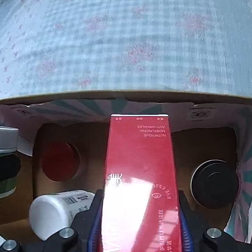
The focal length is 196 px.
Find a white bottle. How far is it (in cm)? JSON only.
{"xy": [52, 212], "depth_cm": 16.2}
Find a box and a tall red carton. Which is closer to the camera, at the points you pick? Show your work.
Box: pixel (132, 96), depth ≈ 16.9 cm
Tall red carton: pixel (141, 196), depth ≈ 9.6 cm
Depths: 9.6 < 16.9
Closer: tall red carton
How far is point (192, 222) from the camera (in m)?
0.086
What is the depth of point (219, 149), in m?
0.234
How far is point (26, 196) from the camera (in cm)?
25.9
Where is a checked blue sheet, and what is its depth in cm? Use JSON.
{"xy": [138, 41], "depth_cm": 27.4}
